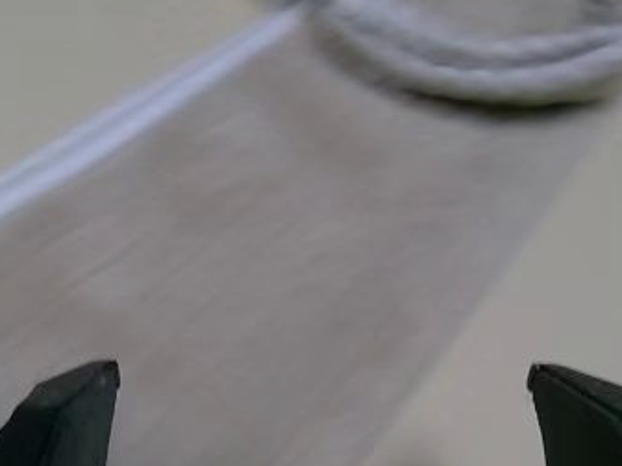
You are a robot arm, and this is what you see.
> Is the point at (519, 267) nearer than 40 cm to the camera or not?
yes
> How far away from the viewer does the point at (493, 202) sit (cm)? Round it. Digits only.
23
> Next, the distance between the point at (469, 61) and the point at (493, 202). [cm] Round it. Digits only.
6
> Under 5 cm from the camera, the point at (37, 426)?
no
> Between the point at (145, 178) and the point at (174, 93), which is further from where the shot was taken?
point at (174, 93)
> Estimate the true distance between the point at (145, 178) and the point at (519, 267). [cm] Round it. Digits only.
11
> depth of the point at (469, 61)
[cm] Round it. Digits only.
27
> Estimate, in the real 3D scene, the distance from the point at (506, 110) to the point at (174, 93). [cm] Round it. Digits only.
11
